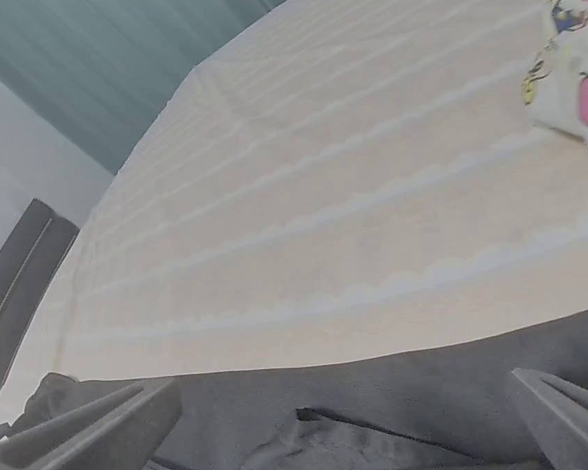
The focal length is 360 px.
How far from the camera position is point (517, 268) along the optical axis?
0.16 metres

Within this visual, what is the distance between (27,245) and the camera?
1870mm

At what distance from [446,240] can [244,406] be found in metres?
0.16

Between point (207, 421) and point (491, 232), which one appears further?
point (207, 421)

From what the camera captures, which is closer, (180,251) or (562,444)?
(562,444)

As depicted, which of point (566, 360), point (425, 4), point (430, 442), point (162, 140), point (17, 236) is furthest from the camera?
point (17, 236)

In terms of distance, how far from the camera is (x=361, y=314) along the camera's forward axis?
0.683 feet

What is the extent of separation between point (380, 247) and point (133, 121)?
7.310ft

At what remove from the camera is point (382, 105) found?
31.4 centimetres

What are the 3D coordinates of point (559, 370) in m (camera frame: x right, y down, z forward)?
(0.105, 0.057, 0.118)

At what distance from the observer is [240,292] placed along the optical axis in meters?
0.30

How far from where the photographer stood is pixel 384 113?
306mm

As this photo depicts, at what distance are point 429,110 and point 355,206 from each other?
0.334 feet

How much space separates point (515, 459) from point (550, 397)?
0.231ft

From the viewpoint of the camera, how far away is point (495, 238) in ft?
0.57

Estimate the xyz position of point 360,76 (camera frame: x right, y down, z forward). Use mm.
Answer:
(73, -178, 374)

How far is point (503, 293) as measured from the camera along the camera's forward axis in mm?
158

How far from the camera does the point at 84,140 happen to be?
225.1cm

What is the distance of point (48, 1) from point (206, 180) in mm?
1852

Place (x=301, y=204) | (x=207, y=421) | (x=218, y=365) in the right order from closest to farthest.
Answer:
(x=207, y=421)
(x=218, y=365)
(x=301, y=204)

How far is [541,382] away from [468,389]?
71 millimetres

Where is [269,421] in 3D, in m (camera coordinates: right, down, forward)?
(-0.016, 0.108, 0.198)
